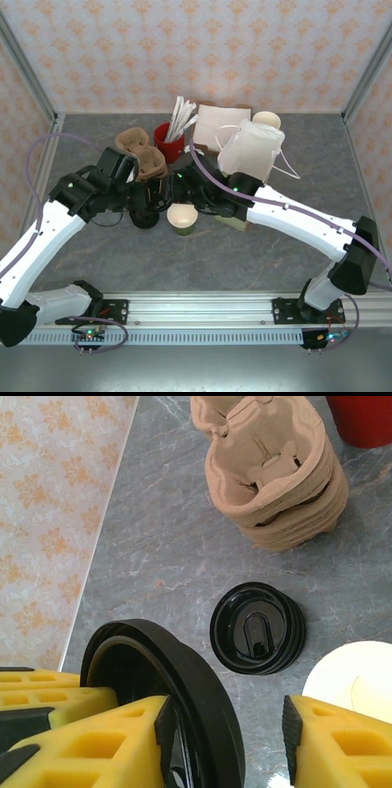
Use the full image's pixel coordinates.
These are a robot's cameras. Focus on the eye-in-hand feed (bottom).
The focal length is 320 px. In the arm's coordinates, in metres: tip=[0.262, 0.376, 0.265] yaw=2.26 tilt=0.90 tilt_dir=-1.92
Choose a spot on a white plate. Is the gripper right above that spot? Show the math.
White plate: at (383, 690)
Going straight down, the gripper lands at: (228, 709)
Gap right in the image ~ 0.011 m
Gap up in the image ~ 0.000 m
Image right, in the arm's axes = (cos(yaw), sin(yaw)) = (cos(2.26), sin(2.26)) = (-0.636, 0.772)
Image up, in the arm's axes = (-sin(yaw), cos(yaw)) = (-0.772, -0.636)
Move = gap right * image right + gap up * image up = 0.011 * (-0.636, 0.772) + 0.000 * (-0.772, -0.636) = (-0.007, 0.008) m
Goal = tip + move = (0.262, 0.376) + (-0.007, 0.008) = (0.255, 0.384) m
Distance to move = sqrt((-0.007)**2 + 0.008**2) = 0.011 m
Lined up (within 0.02 m)? 0.011 < 0.02, so yes
